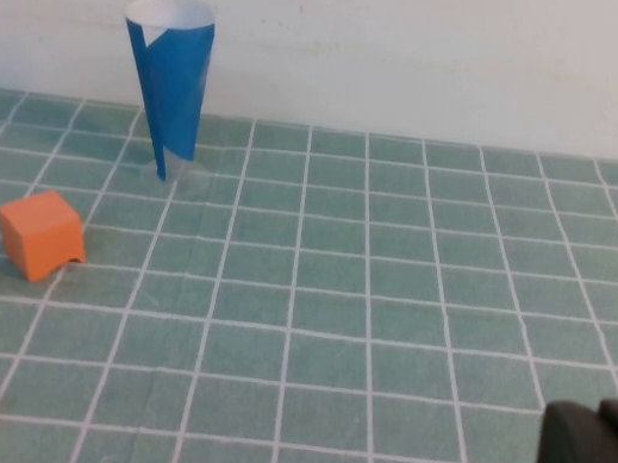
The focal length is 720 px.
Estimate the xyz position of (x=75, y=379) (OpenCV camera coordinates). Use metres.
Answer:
(-0.131, 0.083, 0.402)

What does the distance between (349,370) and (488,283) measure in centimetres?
13.7

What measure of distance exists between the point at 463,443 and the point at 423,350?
0.068 m

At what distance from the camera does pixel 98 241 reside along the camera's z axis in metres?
0.492

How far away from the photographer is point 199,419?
393mm

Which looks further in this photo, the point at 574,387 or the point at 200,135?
the point at 200,135

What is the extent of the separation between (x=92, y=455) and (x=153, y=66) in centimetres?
23.9

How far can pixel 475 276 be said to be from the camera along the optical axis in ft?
1.684

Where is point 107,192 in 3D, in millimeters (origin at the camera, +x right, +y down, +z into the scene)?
(-149, -29, 533)

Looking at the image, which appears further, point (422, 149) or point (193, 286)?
point (422, 149)

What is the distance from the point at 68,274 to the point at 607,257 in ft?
1.280

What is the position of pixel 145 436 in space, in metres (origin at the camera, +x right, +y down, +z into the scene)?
(-0.087, 0.109, 0.380)

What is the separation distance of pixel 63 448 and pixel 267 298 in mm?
157

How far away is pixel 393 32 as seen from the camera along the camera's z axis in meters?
0.581

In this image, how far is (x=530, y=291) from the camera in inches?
20.01

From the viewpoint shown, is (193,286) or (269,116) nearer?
(193,286)

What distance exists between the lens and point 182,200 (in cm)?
53.6

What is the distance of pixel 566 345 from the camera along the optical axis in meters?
0.472

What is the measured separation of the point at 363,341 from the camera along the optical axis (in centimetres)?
45.2

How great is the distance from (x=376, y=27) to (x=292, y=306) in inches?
9.70

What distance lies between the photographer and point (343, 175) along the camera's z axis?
0.587 meters
